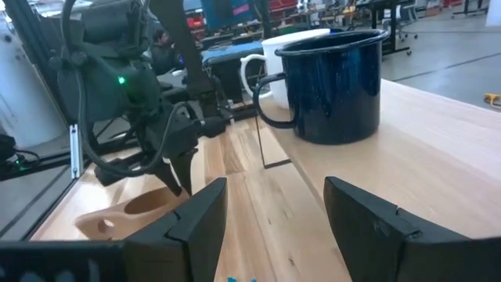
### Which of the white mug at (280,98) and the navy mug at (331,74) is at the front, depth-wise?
The navy mug.

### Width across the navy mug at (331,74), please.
10.7 cm.

